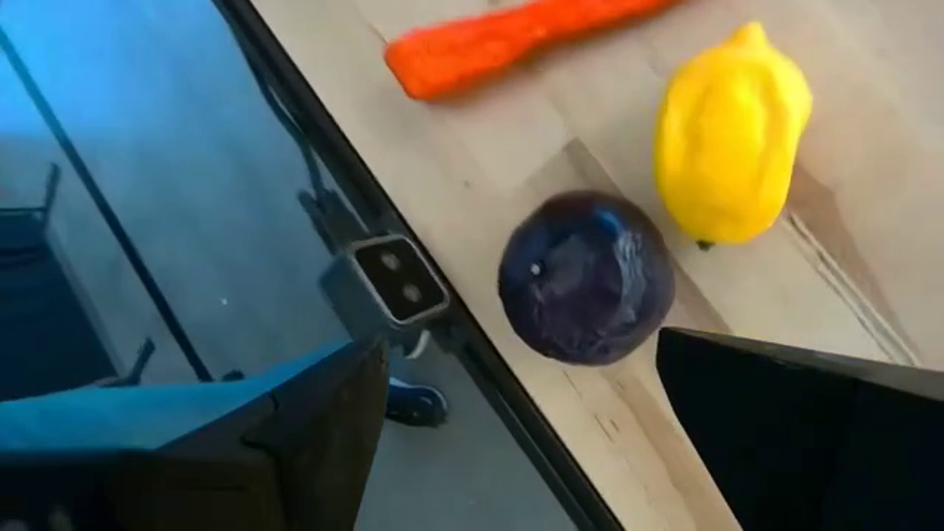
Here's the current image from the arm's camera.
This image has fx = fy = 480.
1. If someone said the lemon at (732,133) is to the right of the carrot at (508,42) in this photo, would they be wrong?
no
2. After swapping the positions of the lemon at (732,133) and the carrot at (508,42) in an editor, which side of the carrot at (508,42) is the lemon at (732,133) on, left or right?
left
